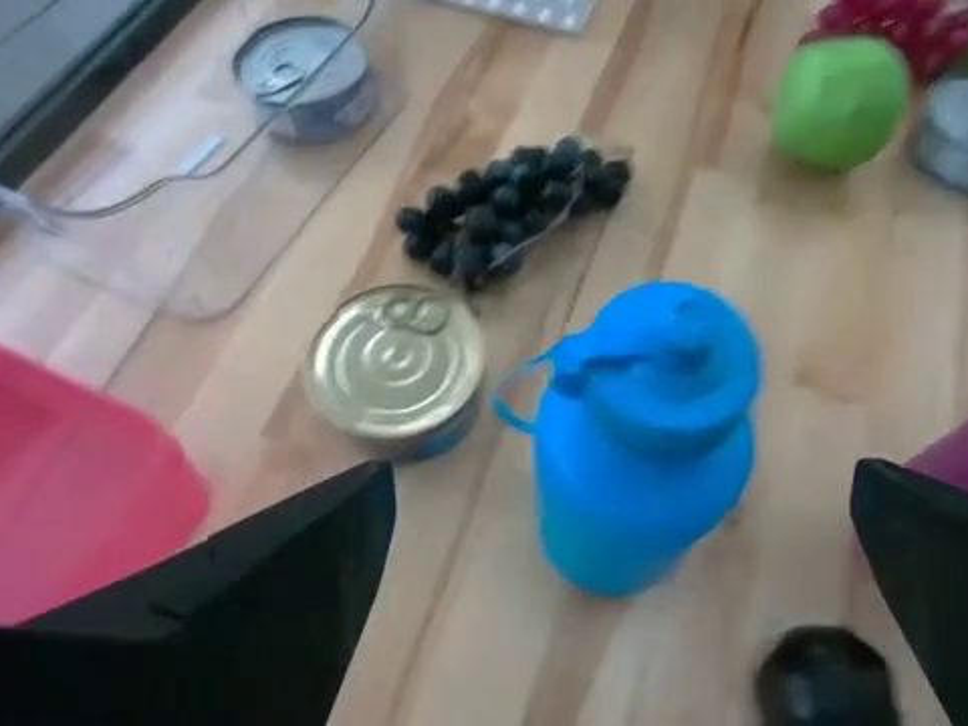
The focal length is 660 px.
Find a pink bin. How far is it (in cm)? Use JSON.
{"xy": [63, 493], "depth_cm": 32.4}
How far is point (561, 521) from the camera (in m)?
0.243
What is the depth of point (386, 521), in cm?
10.1
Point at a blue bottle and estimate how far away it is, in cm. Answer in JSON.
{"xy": [640, 430], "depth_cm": 18.0}
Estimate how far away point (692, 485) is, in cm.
19.8
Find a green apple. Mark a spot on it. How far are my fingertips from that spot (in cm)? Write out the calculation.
Where the fingertips would meet: at (629, 483), depth ≈ 11.0 cm
Green apple: at (837, 111), depth ≈ 39.0 cm
Forward = object depth − fingertip depth = 39.0 − 11.0 = 28.0 cm
Right of the fingertips ≈ 15.1 cm
Down from the fingertips ≈ -17.3 cm
Straight-line distance = √(forward² + right² + down²) = √(28.0² + 15.1² + (-17.3)²) = 36.2 cm
